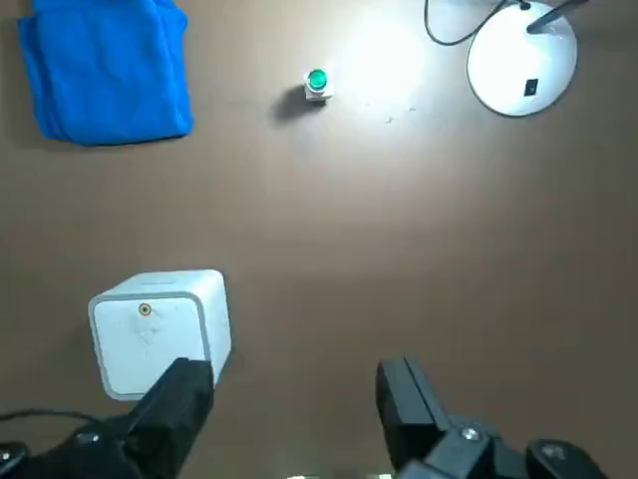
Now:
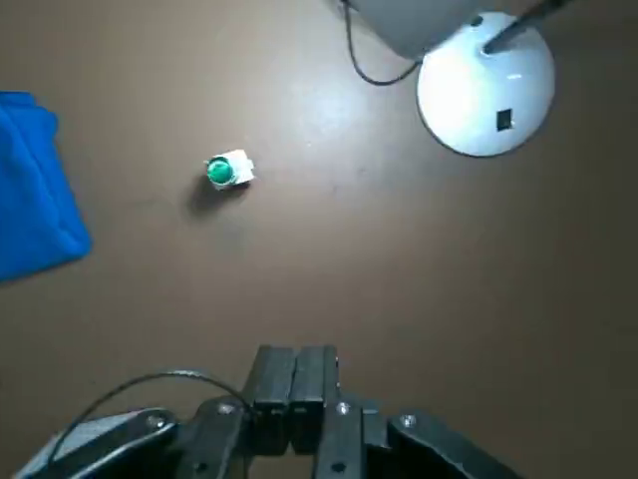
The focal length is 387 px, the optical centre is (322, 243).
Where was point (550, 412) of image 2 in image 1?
[520, 333]
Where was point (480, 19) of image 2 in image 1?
[528, 5]
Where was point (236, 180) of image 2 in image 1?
[324, 92]
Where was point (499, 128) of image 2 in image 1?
[526, 93]
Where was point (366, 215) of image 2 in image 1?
[410, 145]
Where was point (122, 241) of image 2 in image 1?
[216, 130]
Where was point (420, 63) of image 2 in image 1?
[476, 32]
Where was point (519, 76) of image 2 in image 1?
[550, 54]
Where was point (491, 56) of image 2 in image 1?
[532, 35]
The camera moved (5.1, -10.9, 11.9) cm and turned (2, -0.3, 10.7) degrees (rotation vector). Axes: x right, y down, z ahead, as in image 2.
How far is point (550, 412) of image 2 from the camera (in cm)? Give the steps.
Match in image 1: (520, 333)
Lens distortion: small
Corrected for the turn = (520, 333) rotated by (-2, 0.3, -10.7) degrees = (539, 308)
Shift in y = 308 − 412 = -104 px
Pixels from centre = 308 − 243 = 65 px
Depth = (focal length × move down − pixels from centre × move ahead) ÷ shift = (387 × (-10.9) − 65 × 11.9) ÷ (-104) = (-4218.3 − 773.5) ÷ (-104) = -4991.8 ÷ (-104) = 48.0 cm
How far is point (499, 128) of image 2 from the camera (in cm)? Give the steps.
Match in image 1: (526, 93)
Lens distortion: small
Corrected for the turn = (526, 93) rotated by (-2, 0.3, -10.7) degrees = (496, 73)
Shift in y = 73 − 128 = -55 px
Pixels from centre = 73 − 243 = -170 px
Depth = (focal length × move down − pixels from centre × move ahead) ÷ shift = (387 × (-10.9) − (-170) × 11.9) ÷ (-55) = (-4218.3 − (-2023)) ÷ (-55) = -2195.3 ÷ (-55) = 39.9 cm
